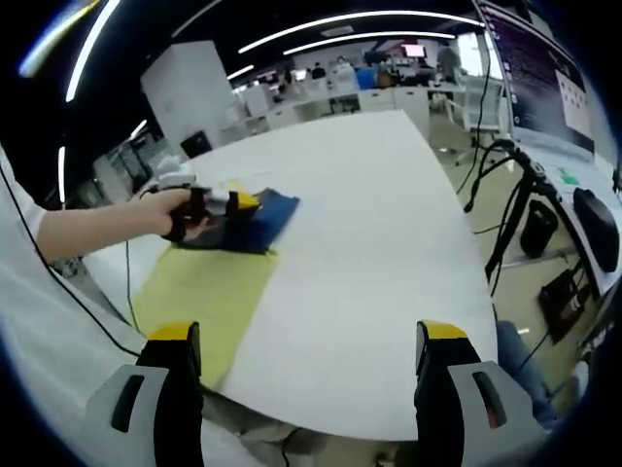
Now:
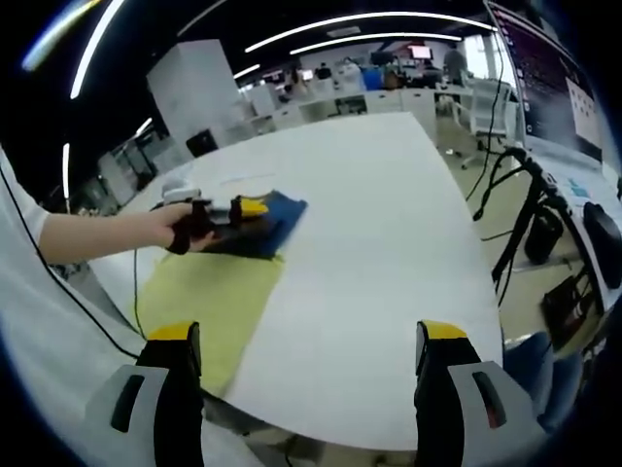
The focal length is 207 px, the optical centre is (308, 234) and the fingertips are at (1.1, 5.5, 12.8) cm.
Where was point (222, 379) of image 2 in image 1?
[218, 373]
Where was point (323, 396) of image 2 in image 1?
[319, 389]
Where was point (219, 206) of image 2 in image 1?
[217, 196]
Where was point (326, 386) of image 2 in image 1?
[322, 379]
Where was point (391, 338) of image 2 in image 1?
[386, 332]
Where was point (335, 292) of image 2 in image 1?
[329, 285]
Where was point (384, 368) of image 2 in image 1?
[380, 362]
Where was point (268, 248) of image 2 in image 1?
[262, 243]
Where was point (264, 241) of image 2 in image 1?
[258, 236]
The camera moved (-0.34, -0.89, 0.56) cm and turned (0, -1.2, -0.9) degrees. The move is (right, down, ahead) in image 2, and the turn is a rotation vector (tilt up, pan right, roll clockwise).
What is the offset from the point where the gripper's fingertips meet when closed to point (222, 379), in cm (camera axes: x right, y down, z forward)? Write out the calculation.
In image 1: (218, 373)
Lens distortion: too large to triangulate
Estimated depth ~ 20.4 cm
Right of the camera ~ -11.1 cm
Down from the camera ~ 19.0 cm
From the fingertips = (right, down, depth) - fingertips = (-11.1, 19.0, 20.4) - (1.1, 5.5, 12.8) = (-12.2, 13.5, 7.6) cm
Between the fingers? no
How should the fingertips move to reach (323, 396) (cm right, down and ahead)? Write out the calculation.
In image 1: (319, 389)
Lens distortion: too large to triangulate
Estimated depth ~ 17.0 cm
Right of the camera ~ 1.6 cm
Down from the camera ~ 17.2 cm
From the fingertips = (right, down, depth) - fingertips = (1.6, 17.2, 17.0) - (1.1, 5.5, 12.8) = (0.5, 11.7, 4.2) cm
Between the fingers? no
